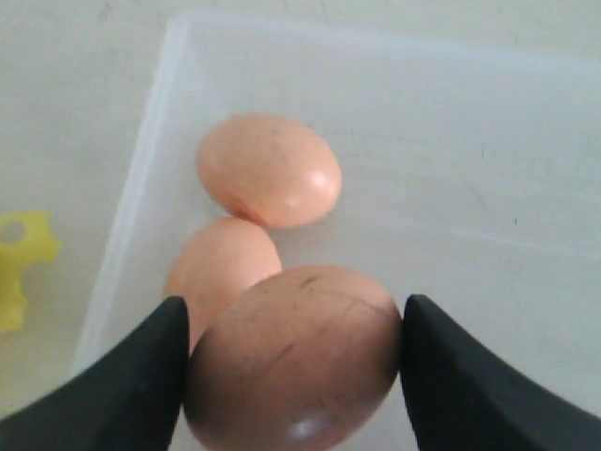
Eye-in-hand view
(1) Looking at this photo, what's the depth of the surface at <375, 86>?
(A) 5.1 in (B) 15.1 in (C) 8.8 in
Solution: C
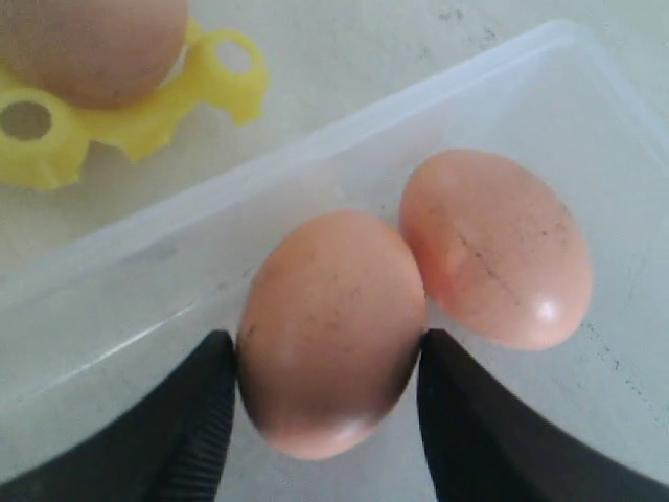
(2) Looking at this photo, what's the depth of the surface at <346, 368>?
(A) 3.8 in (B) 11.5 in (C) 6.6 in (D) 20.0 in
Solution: A
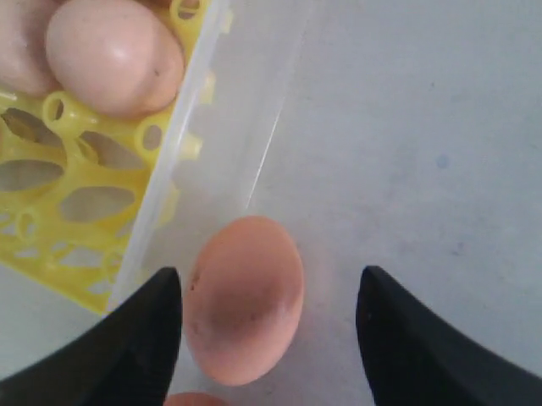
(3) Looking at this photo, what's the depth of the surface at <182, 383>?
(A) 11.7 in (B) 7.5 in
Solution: B
